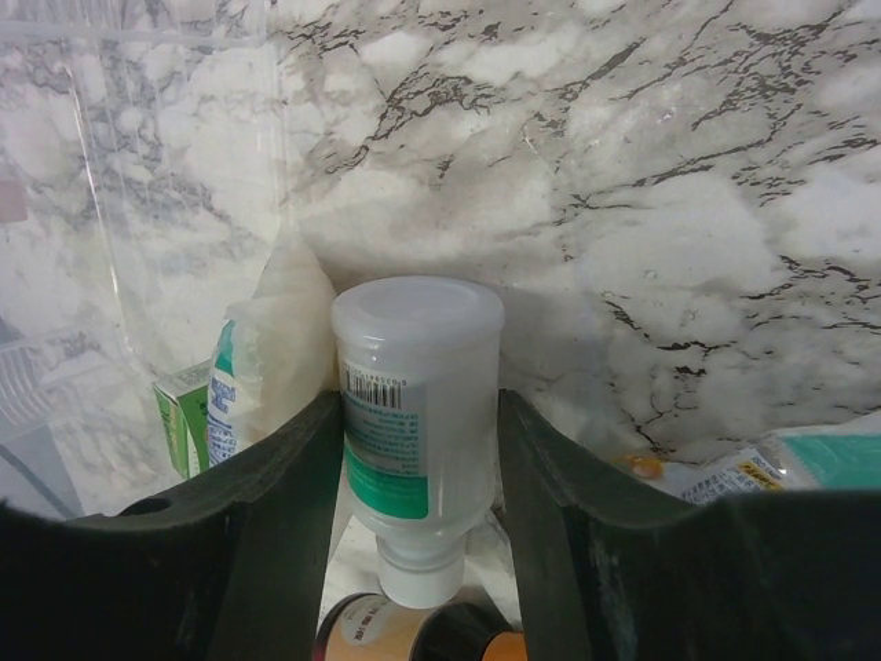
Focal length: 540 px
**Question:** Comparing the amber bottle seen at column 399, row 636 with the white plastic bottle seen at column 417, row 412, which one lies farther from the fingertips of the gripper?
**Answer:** the amber bottle

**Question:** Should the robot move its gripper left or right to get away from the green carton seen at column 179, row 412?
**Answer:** right

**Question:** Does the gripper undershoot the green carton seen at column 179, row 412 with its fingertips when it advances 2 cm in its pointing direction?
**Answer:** nope

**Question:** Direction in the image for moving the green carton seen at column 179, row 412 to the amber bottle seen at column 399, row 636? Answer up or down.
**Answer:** down

